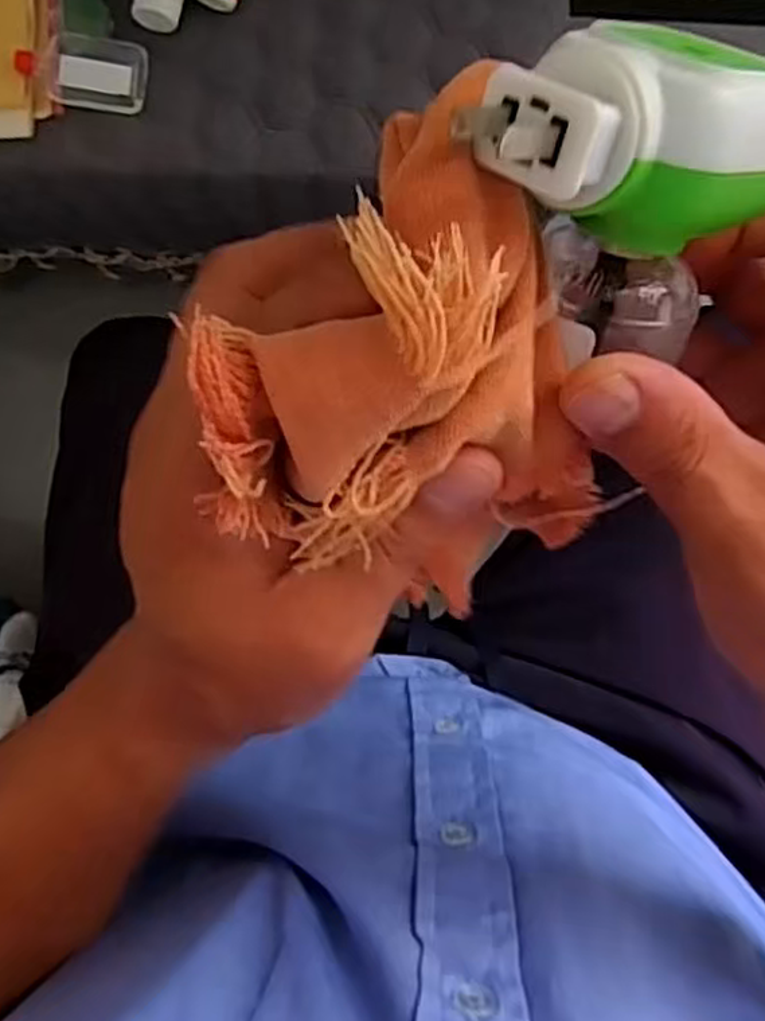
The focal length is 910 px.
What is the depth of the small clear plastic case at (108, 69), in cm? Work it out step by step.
Edges: (57, 72), (149, 72)
True span ≈ 6.6 cm
Span in pixels = 149 - 57 = 92 px
Distance from the camera = focal length · true span / span in pixels = 910 · 6.6 / 92 = 65.3 cm
